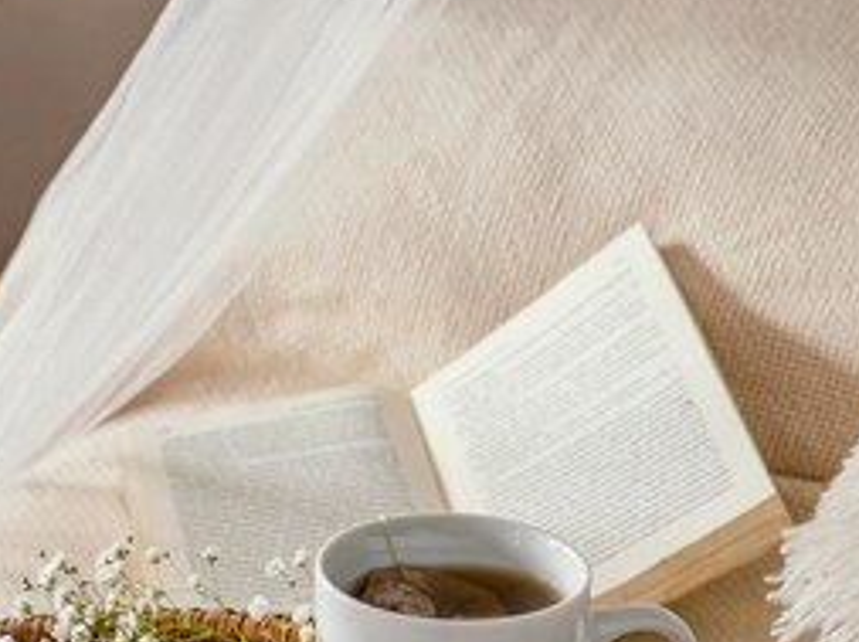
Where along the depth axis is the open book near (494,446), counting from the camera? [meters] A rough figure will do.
Roughly 1.9 metres.
